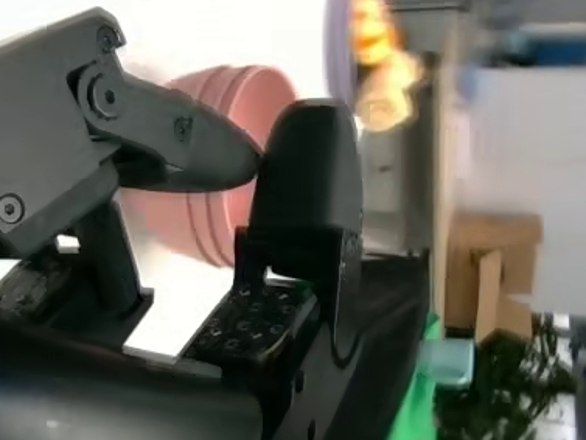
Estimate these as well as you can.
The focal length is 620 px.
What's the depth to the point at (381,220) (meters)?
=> 2.103m.
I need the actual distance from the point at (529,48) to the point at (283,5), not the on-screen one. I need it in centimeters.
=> 189.5cm.
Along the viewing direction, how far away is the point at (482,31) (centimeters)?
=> 216.7cm.
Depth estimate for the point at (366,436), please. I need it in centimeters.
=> 92.3cm.
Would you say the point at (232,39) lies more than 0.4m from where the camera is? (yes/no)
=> Yes.
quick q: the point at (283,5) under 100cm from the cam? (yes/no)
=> Yes.
